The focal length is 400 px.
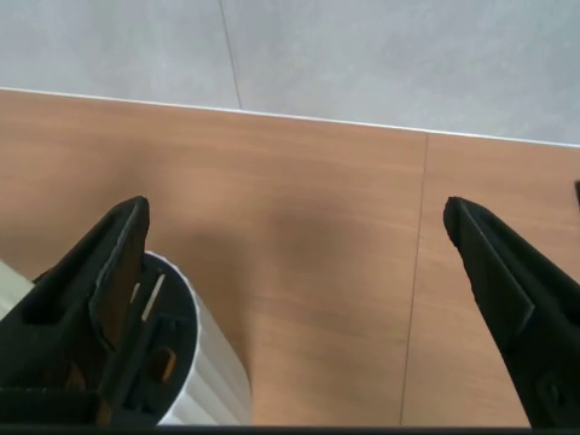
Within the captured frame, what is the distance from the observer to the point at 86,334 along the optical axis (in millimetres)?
82

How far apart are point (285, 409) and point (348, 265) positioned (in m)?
0.184

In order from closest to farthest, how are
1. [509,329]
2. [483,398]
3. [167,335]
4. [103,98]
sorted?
[509,329] → [167,335] → [483,398] → [103,98]

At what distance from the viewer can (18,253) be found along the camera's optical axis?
550mm

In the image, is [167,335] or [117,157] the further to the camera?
[117,157]

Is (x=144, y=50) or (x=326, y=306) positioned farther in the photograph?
(x=144, y=50)

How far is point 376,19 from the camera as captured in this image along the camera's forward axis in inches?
20.56

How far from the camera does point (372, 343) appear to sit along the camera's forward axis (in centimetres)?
43.1

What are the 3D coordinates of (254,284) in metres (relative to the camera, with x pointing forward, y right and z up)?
(0.486, -0.044, -0.083)

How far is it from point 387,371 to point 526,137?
0.426 meters

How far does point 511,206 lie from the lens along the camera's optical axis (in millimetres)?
539

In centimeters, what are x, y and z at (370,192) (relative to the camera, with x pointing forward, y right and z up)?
(57.1, 11.4, 3.5)

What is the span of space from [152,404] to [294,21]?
1.669ft

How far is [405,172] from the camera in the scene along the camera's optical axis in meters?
0.594

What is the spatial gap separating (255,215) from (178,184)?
5.82 inches

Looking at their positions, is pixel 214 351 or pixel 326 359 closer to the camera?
pixel 214 351

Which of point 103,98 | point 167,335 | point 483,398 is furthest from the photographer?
point 103,98

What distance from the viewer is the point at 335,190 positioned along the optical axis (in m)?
0.577

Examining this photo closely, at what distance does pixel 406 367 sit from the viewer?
41.1 cm

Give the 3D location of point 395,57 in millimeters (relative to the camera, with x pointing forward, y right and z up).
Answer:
(556, 146, 223)

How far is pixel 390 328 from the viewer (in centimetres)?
44.0

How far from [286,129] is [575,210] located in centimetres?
42.6

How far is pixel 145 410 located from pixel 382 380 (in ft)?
0.857
